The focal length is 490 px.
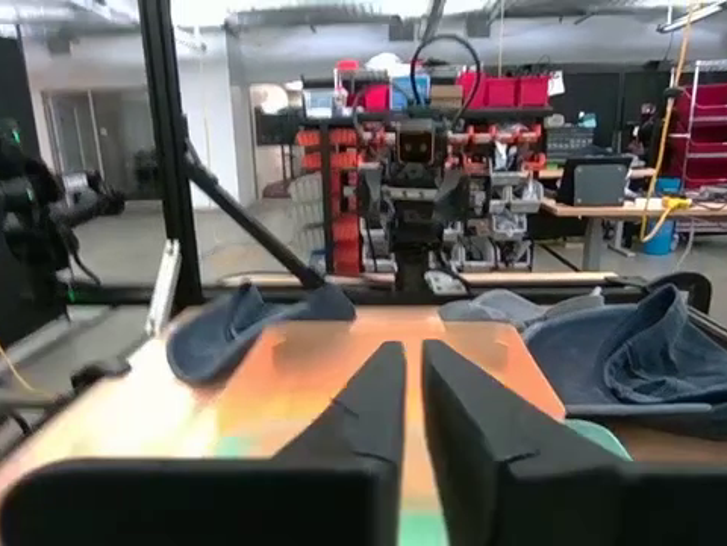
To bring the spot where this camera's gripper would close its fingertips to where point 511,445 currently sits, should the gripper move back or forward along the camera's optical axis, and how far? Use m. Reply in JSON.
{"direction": "back", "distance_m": 0.048}

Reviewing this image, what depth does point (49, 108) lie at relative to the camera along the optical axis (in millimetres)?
4897

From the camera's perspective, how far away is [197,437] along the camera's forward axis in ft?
1.417

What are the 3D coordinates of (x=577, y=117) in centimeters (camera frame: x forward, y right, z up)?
(464.0, 204.5, 147.9)

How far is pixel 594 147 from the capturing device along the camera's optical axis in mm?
4608

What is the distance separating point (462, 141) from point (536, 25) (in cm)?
349.1

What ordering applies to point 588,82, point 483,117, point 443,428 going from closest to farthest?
1. point 443,428
2. point 483,117
3. point 588,82

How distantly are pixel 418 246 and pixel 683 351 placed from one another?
369mm

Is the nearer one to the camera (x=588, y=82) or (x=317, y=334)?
(x=317, y=334)

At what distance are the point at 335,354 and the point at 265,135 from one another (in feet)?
16.875

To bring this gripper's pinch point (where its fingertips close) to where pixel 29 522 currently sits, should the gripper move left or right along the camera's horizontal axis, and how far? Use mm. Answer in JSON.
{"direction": "left", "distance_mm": 34}

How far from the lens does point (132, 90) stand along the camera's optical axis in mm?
4903

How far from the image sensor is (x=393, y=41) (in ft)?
16.761

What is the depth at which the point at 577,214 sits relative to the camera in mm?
2179

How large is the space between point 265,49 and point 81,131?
2.089 m

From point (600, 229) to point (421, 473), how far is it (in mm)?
2444

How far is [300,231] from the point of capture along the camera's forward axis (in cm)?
295.4

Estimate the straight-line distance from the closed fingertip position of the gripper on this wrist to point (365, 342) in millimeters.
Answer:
403

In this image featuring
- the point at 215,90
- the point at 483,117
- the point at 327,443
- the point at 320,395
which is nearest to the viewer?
the point at 327,443

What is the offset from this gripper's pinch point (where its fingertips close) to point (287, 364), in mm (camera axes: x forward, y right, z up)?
(405, -90, -78)

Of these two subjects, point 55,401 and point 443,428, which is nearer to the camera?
point 443,428

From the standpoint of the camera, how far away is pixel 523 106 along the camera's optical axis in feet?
7.213

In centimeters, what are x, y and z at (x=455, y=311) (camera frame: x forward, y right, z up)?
(62.0, 11.7, -4.9)

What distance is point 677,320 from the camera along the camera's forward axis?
1.625 ft

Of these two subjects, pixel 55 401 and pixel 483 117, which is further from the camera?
pixel 483 117

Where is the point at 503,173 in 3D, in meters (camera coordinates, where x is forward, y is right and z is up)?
(2.217, 0.637, 0.450)

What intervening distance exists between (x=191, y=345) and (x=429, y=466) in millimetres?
342
